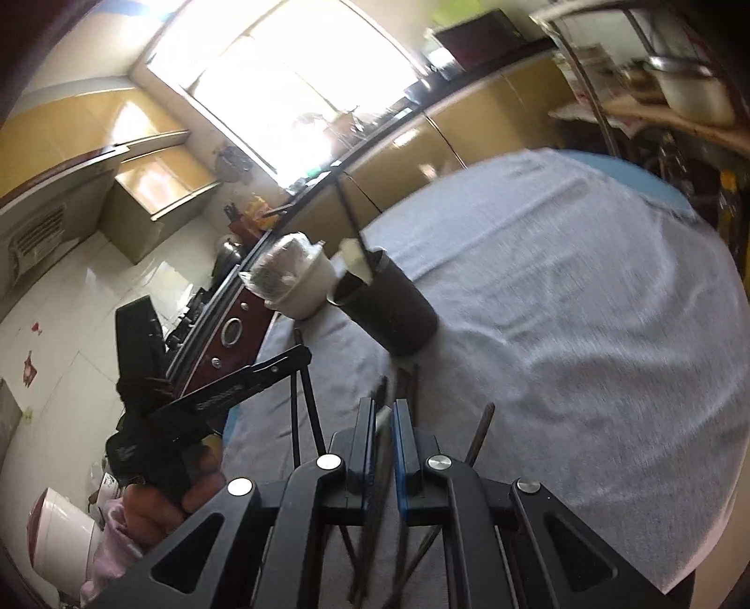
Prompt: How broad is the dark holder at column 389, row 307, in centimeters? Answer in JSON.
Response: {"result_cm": 7.2}

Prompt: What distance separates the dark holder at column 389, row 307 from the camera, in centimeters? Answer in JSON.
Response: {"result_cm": 28.8}

